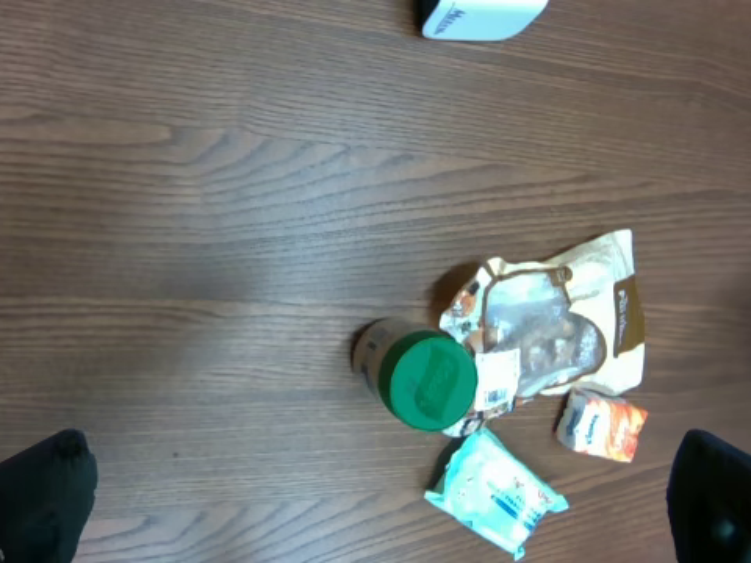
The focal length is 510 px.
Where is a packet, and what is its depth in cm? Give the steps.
Pixel: (492, 493)
Endpoints: (469, 525), (524, 465)
Size in pixels = √((524 − 469)² + (525 − 465)²) = 81 px
Physical size ≈ 7.0 cm
Depth = focal length × physical size ÷ size in pixels = 510 × 7.0 ÷ 81 = 44.1 cm
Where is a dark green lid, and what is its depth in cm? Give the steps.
Pixel: (429, 380)
Endpoints: (383, 359), (472, 403)
Size in pixels = √((472 − 383)² + (403 − 359)²) = 99 px
Physical size ≈ 6.8 cm
Depth = focal length × physical size ÷ size in pixels = 510 × 6.8 ÷ 99 = 35.0 cm
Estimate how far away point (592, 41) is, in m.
0.454
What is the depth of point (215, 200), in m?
0.369
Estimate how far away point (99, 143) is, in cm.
34.3
